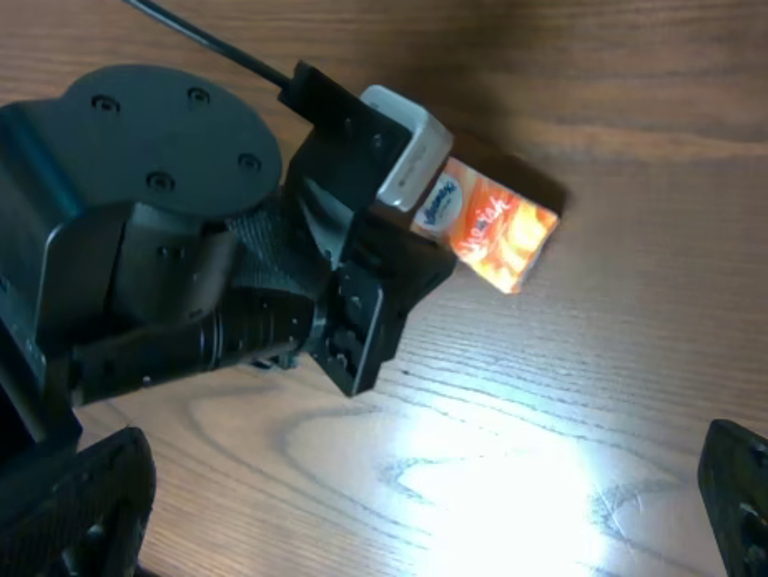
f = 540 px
the small orange tissue pack at (x=476, y=216) lateral offset from jaws: Right by 3.2 cm.
fingers to the small orange tissue pack at (x=476, y=216) forward along the approach axis: 22.4 cm.
